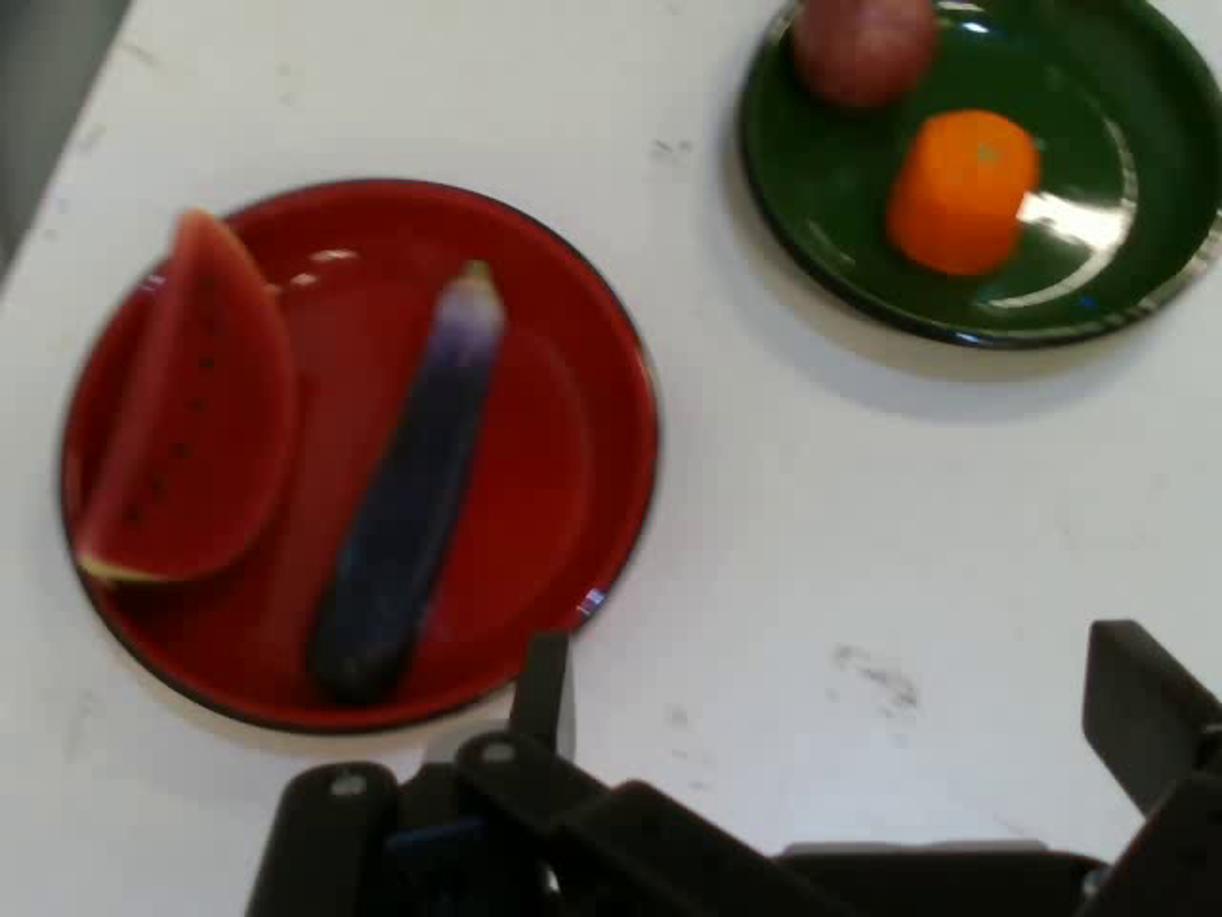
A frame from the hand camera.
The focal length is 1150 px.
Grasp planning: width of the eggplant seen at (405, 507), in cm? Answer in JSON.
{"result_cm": 3.6}
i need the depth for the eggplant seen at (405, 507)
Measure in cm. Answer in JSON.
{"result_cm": 44.9}
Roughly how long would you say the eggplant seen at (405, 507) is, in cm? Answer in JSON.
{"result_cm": 18.2}
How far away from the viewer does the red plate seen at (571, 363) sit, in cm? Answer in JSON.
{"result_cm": 50.5}
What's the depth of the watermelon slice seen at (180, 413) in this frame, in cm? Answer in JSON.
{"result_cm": 43.5}
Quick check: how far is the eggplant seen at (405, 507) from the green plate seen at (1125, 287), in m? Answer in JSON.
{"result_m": 0.322}
